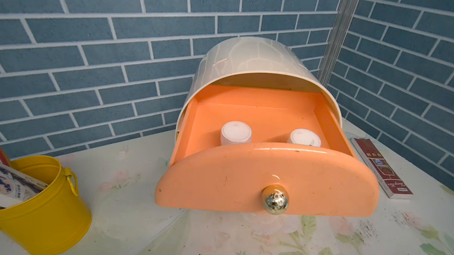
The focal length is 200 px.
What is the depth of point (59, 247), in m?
0.306
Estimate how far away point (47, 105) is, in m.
0.408
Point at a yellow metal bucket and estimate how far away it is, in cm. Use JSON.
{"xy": [50, 222], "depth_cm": 27.9}
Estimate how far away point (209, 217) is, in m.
0.377
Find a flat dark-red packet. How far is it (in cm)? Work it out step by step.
Position in the image: (381, 169)
Edge pixels: (355, 137), (403, 198)
Size in the image = sqrt((403 - 355)^2 + (198 - 137)^2) = 78 px
True size: about 19.2 cm
Depth = focal length * true size / size in the image = 200 * 19.2 / 78 = 49.2 cm
